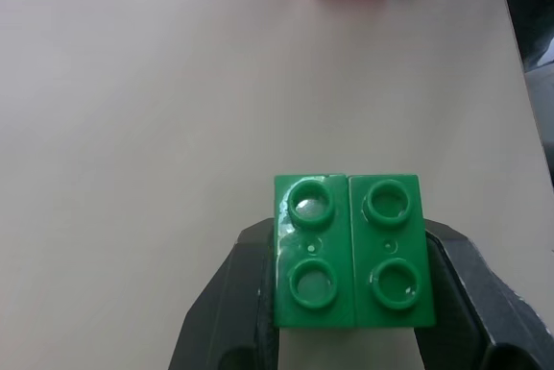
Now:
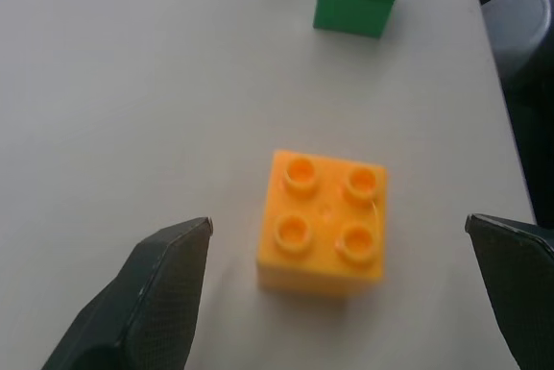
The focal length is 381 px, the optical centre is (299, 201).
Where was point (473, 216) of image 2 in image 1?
on the gripper
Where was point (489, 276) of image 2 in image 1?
on the gripper
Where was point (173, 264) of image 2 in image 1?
on the gripper
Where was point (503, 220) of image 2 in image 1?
on the gripper
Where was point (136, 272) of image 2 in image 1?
on the gripper
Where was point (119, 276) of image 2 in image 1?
on the gripper
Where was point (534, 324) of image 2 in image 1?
on the gripper
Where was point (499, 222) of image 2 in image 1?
on the gripper
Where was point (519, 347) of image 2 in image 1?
on the gripper
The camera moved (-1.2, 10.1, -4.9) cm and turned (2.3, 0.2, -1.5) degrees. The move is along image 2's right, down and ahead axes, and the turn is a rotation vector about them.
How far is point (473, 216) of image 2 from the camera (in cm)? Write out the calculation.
In image 1: it moves with the camera, so can't triangulate
Estimated depth ≈ 9.9 cm
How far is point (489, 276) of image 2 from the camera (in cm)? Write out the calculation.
In image 1: it moves with the camera, so can't triangulate
Estimated depth ≈ 9.1 cm
